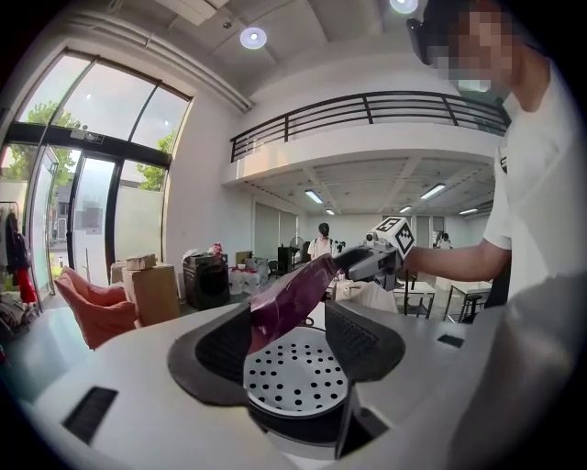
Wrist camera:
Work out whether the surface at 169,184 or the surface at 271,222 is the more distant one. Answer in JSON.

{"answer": "surface at 271,222"}

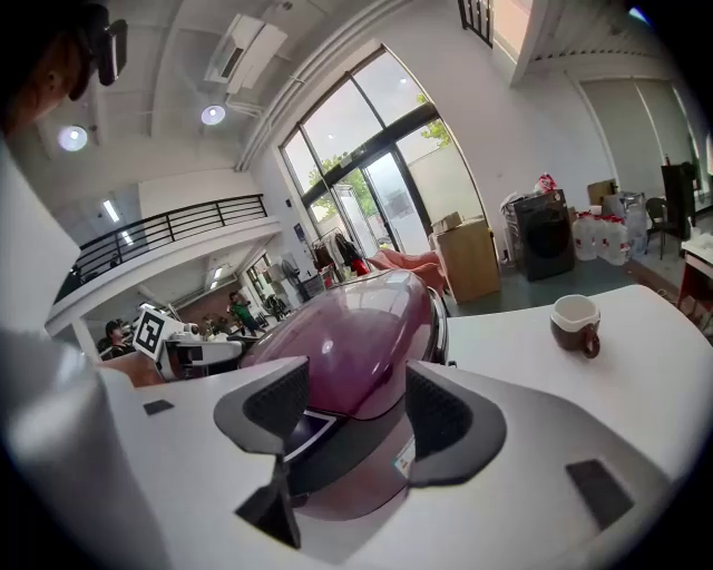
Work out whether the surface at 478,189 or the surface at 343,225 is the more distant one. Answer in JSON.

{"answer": "surface at 343,225"}

